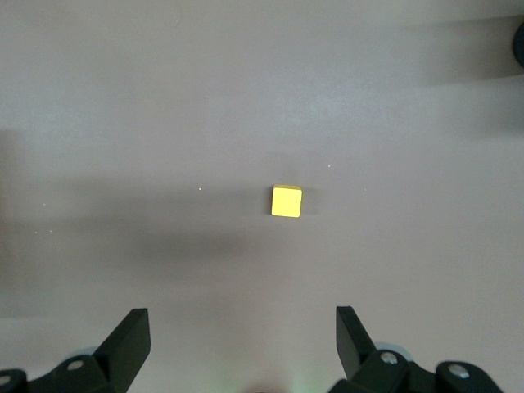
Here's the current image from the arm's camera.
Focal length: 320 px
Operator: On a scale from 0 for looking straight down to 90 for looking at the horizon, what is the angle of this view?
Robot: 11°
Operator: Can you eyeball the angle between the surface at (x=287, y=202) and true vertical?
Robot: 88°
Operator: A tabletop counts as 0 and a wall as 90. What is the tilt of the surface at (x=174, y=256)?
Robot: 0°
